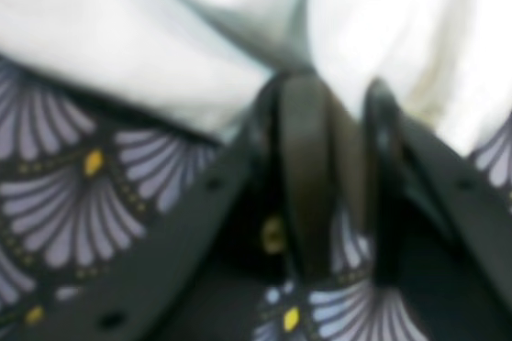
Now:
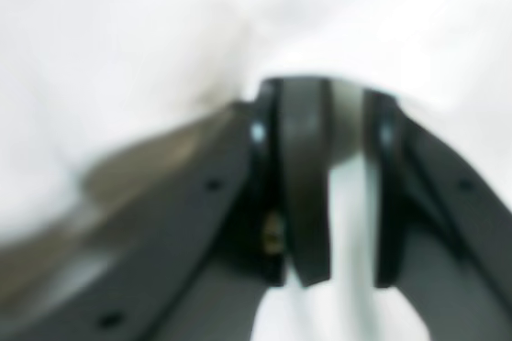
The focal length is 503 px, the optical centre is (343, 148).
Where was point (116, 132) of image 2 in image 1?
out of view
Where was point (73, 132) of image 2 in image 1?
out of view
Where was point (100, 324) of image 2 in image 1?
on the gripper
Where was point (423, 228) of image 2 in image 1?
on the gripper
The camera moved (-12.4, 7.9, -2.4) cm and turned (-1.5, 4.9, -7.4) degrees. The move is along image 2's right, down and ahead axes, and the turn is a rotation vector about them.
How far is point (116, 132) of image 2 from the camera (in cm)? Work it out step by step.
Same point in image 1: out of view, so can't triangulate
Estimated depth ~ 11.4 cm
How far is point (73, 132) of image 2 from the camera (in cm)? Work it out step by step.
Same point in image 1: out of view, so can't triangulate
Estimated depth ~ 11.2 cm
